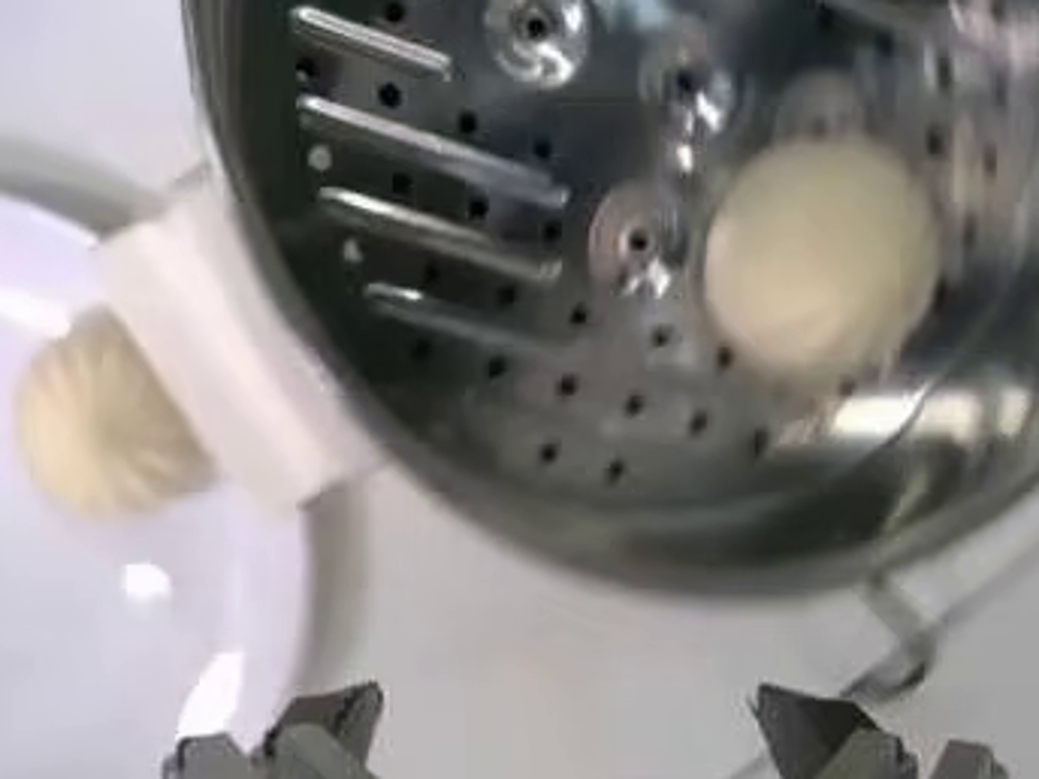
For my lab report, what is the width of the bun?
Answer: around 0.072 meters
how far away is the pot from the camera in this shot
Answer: around 0.314 meters
